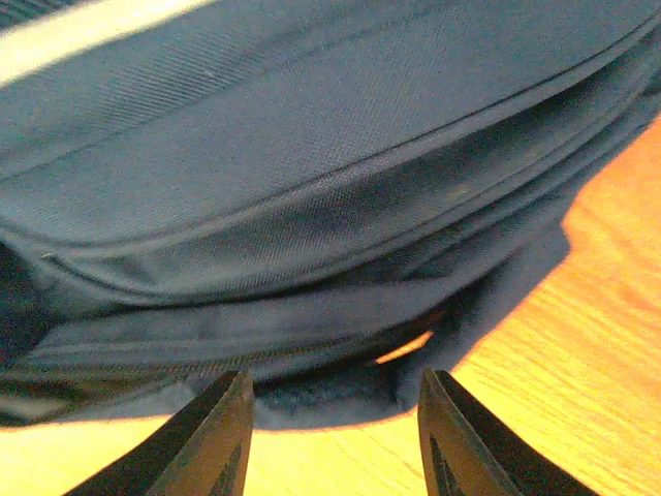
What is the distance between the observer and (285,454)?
0.19 m

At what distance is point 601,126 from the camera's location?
17.1 cm

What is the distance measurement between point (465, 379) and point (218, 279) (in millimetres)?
134

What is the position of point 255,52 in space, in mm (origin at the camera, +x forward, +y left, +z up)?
(110, 21, 53)

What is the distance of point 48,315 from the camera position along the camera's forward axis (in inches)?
6.33

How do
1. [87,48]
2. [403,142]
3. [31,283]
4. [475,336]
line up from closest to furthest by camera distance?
1. [87,48]
2. [403,142]
3. [31,283]
4. [475,336]

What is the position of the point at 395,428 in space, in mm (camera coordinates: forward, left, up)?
(200, -32, -90)

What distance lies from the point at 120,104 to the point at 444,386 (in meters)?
0.11

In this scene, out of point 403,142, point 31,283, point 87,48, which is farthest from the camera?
point 31,283

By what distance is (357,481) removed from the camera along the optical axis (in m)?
0.20

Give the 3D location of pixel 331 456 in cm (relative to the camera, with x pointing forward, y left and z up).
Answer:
(19.7, 0.0, -10.2)

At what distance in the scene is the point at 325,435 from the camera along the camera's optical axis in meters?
0.20

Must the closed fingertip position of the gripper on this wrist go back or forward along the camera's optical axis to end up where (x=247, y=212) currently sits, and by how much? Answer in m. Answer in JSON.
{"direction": "forward", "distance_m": 0.031}

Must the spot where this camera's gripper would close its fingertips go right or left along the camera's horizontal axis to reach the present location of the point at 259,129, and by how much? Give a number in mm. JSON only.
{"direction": "left", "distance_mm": 22}

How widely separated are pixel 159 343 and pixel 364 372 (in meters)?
0.09

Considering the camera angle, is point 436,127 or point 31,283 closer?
point 436,127

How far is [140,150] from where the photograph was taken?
0.12 m

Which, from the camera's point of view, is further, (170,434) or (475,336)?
(475,336)

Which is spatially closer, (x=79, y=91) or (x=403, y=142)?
(x=79, y=91)

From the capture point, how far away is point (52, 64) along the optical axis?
10.2 cm

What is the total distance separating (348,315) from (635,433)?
0.19 m

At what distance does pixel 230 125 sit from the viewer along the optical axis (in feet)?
0.38

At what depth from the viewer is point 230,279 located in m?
0.15

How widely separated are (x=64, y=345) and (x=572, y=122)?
21.8 centimetres

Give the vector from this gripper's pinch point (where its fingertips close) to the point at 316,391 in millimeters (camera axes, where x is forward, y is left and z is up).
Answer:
(79, 7, -28)

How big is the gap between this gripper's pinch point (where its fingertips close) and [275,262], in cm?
6.2

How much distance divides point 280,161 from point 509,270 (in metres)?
0.12
